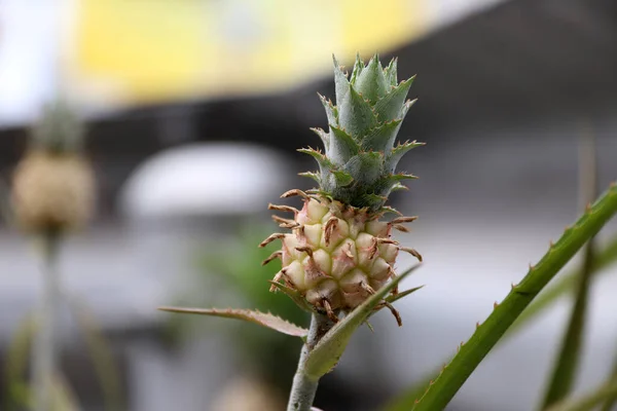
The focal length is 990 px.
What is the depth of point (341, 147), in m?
0.353
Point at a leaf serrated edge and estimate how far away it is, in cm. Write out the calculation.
Pixel: (244, 316)
Opposite edges: (158, 307), (307, 330)
Size in pixels = sqrt((307 - 158)**2 + (330 - 307)**2) = 151 px
True size ~ 5.3 cm
Distance = focal length * true size / size in pixels = 990 * 5.3 / 151 = 34.7 cm
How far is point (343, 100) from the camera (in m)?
0.353
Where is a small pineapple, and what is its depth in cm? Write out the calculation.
Pixel: (349, 195)
Opposite edges: (322, 312), (377, 58)
Size in pixels = sqrt((377 - 322)**2 + (312 - 58)**2) = 260 px
True size ~ 9.3 cm
Distance = focal length * true size / size in pixels = 990 * 9.3 / 260 = 35.4 cm
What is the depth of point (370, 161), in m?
0.350
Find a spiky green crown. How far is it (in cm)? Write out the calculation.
Pixel: (363, 135)
Opposite edges: (353, 204), (375, 54)
Size in pixels = sqrt((375 - 353)**2 + (204 - 54)**2) = 152 px
True size ~ 5.4 cm
Distance = focal length * true size / size in pixels = 990 * 5.4 / 152 = 35.2 cm
